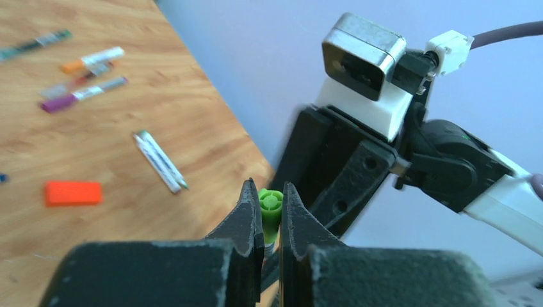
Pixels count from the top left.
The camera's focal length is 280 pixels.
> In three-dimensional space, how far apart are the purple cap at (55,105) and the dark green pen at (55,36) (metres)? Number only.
0.13
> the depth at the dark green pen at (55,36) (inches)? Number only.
15
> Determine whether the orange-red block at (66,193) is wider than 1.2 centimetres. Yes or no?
Yes.
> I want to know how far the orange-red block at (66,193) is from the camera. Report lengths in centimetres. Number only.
29
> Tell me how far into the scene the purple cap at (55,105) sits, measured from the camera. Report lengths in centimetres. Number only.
33
